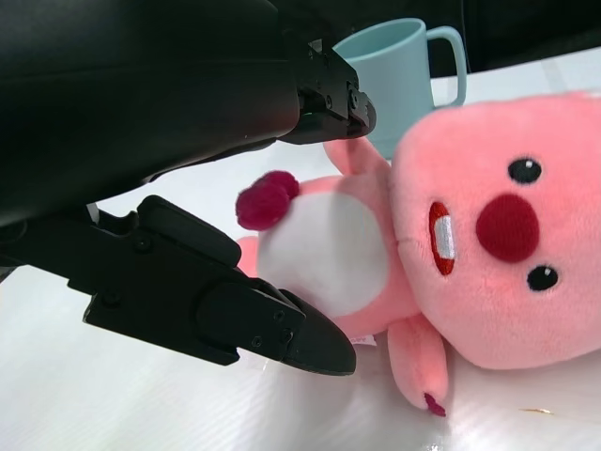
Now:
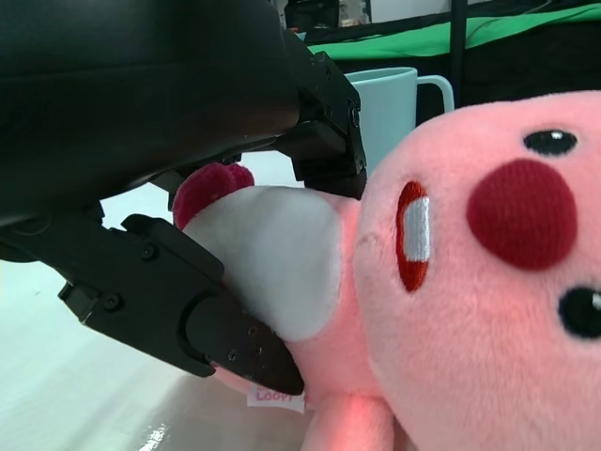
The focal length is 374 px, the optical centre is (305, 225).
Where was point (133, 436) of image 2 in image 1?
[267, 374]
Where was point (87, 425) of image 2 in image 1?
[235, 370]
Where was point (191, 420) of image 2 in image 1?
hidden
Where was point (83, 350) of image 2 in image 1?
hidden
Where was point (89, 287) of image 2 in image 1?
on the gripper
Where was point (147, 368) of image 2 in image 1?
hidden
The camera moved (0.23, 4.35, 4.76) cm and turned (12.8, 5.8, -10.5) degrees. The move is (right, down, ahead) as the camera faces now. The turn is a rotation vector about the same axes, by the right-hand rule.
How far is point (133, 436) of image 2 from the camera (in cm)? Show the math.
Same point in image 1: (267, 374)
Lens distortion: small
Without the rotation = (267, 374) rotated by (-12.8, -5.8, 10.5) degrees = (182, 471)
Parallax in x = 182 - 133 = 49 px
Pixels from centre = 182 - 305 = -123 px
Depth = (focal length * move right - pixels from centre * move ahead) / parallax = (374 * 0.23 - (-123) * 4.76) / 49 = (86.02 - (-585.48)) / 49 = 671.5 / 49 = 13.7 cm
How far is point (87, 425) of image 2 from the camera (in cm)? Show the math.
Same point in image 1: (235, 370)
Lens distortion: small
Without the rotation = (235, 370) rotated by (-12.8, -5.8, 10.5) degrees = (146, 461)
Parallax in x = 146 - 87 = 59 px
Pixels from centre = 146 - 305 = -159 px
Depth = (focal length * move right - pixels from centre * move ahead) / parallax = (374 * 0.23 - (-159) * 4.76) / 59 = (86.02 - (-756.84)) / 59 = 842.86 / 59 = 14.3 cm
